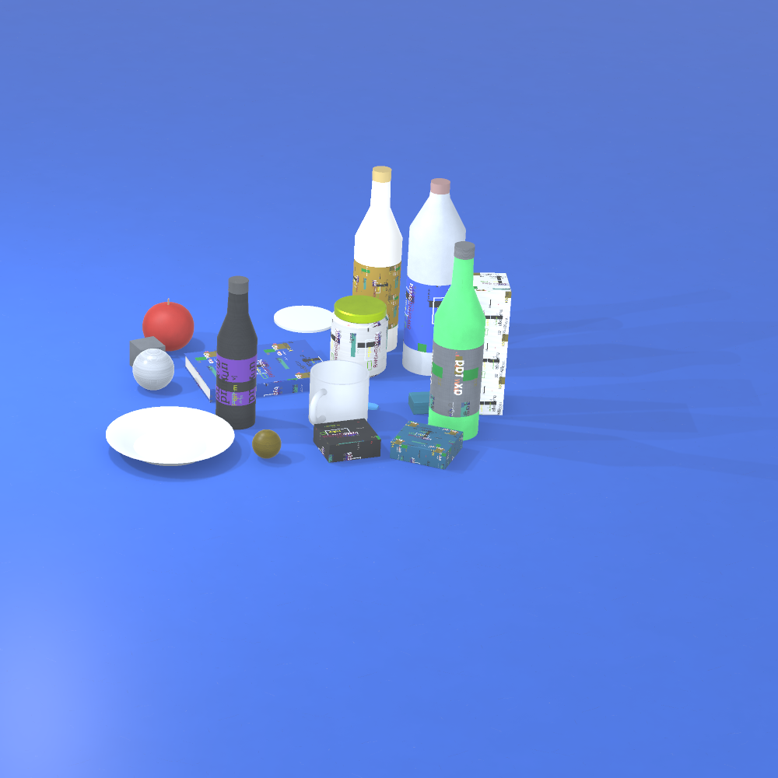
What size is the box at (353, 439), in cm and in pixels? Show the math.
True size: about 9.2 cm
Edges: (316, 444), (378, 436)
Apparent size = sqrt((378 - 316)^2 + (444 - 436)^2) = 63 px
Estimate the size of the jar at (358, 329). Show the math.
True size: about 11.0 cm
Edges: (357, 363), (361, 295)
Apparent size = sqrt((361 - 357)^2 + (363 - 295)^2) = 68 px
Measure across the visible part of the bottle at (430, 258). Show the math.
True size: about 31.2 cm
Edges: (403, 365), (450, 182)
Apparent size = sqrt((450 - 403)^2 + (365 - 182)^2) = 189 px
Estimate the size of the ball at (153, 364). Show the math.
True size: about 6.3 cm
Edges: (153, 348), (153, 390)
Apparent size = 390 - 348 = 42 px
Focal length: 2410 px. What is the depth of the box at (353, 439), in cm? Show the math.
Depth = focal length * true size / apparent size = 2410 * 9.2 / 63 = 351.9 cm
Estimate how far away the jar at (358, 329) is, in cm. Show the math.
Depth = focal length * true size / apparent size = 2410 * 11.0 / 68 = 389.9 cm
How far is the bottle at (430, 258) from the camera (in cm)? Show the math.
Depth = focal length * true size / apparent size = 2410 * 31.2 / 189 = 397.8 cm
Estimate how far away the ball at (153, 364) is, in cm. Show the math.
Depth = focal length * true size / apparent size = 2410 * 6.3 / 42 = 361.5 cm
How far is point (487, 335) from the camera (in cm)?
363.5
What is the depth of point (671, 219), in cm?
448.7
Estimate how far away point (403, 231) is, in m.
4.370
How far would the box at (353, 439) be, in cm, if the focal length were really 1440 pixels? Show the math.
Depth = focal length * true size / apparent size = 1440 * 9.2 / 63 = 210.3 cm
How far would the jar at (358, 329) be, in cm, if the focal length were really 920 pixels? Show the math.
Depth = focal length * true size / apparent size = 920 * 11.0 / 68 = 148.8 cm
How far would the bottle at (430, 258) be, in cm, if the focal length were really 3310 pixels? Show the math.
Depth = focal length * true size / apparent size = 3310 * 31.2 / 189 = 546.4 cm
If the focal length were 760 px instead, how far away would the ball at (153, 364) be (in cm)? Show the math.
Depth = focal length * true size / apparent size = 760 * 6.3 / 42 = 114.0 cm
